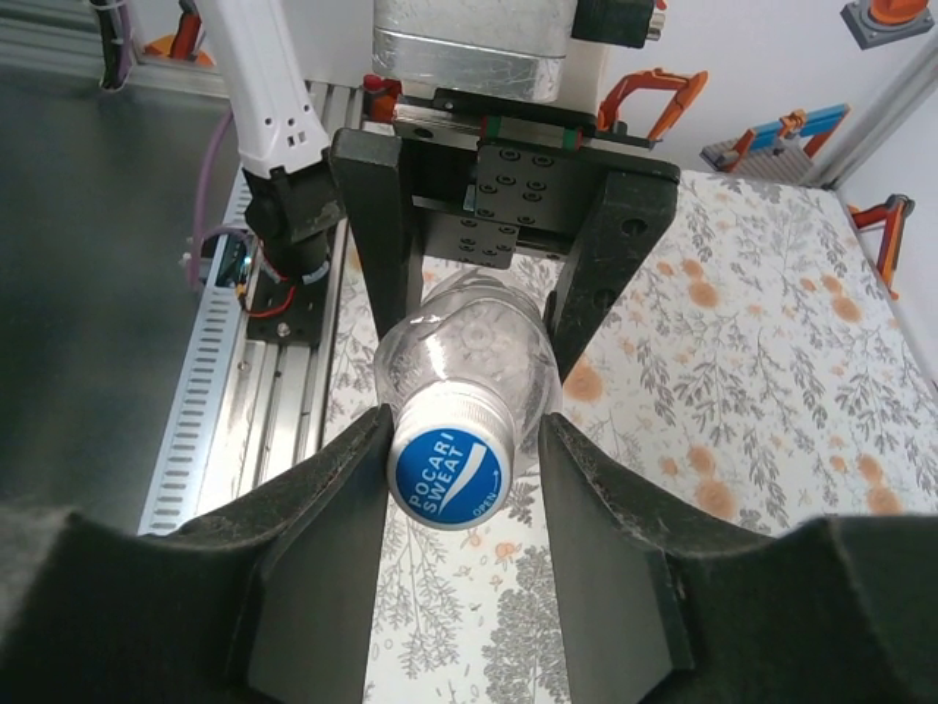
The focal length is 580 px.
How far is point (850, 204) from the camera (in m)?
0.888
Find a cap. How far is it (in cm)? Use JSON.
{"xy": [450, 458], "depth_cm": 13.0}
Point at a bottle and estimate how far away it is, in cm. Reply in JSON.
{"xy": [466, 380], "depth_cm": 15.0}
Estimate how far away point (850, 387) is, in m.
0.672
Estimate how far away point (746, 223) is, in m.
0.793
